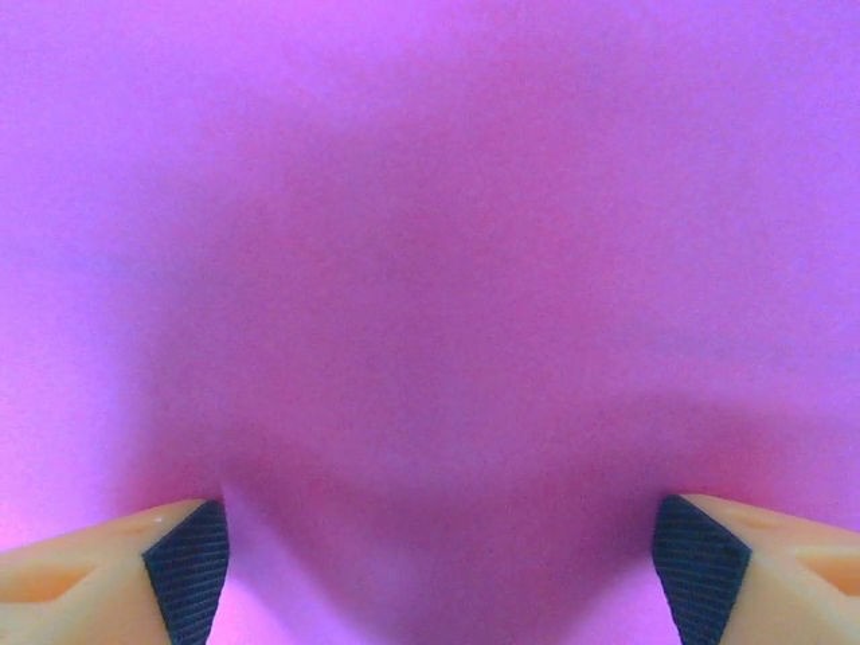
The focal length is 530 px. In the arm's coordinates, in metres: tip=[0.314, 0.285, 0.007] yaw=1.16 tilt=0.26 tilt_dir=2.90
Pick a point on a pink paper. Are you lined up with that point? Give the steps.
Pink paper: at (437, 282)
Where the gripper would land: (441, 524)
Offset right in the image ≈ 0.001 m
Offset up in the image ≈ 0.043 m
Image right, in the arm's axes = (cos(yaw), sin(yaw)) = (cos(1.16), sin(1.16)) = (0.399, 0.917)
Image up, in the arm's axes = (-sin(yaw), cos(yaw)) = (-0.917, 0.399)
Move = offset right × image right + offset up × image up = 0.001 × (0.399, 0.917) + 0.043 × (-0.917, 0.399) = (-0.039, 0.018) m
New position = tip + move = (0.314, 0.285) + (-0.039, 0.018) = (0.275, 0.303) m
Distance to move = √((-0.039)² + 0.018²) = 0.043 m
Lined up (within 0.02 m)? 0.043 ≥ 0.02, so no
